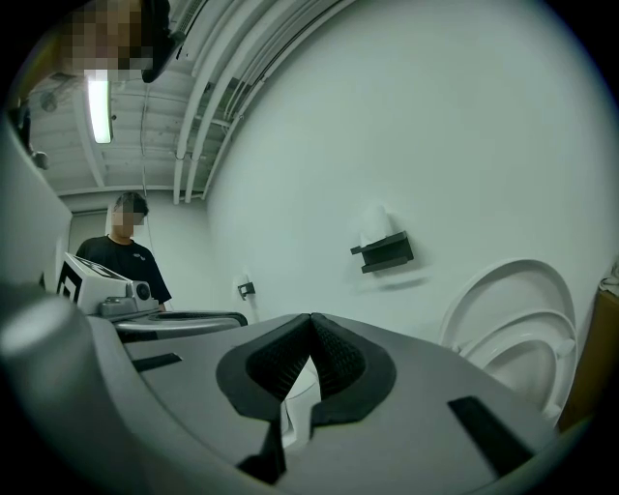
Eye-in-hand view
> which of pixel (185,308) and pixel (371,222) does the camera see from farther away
pixel (185,308)
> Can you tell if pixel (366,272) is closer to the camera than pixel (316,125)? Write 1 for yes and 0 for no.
1
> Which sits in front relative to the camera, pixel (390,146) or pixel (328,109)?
pixel (390,146)
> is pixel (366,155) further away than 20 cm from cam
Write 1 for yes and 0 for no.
1
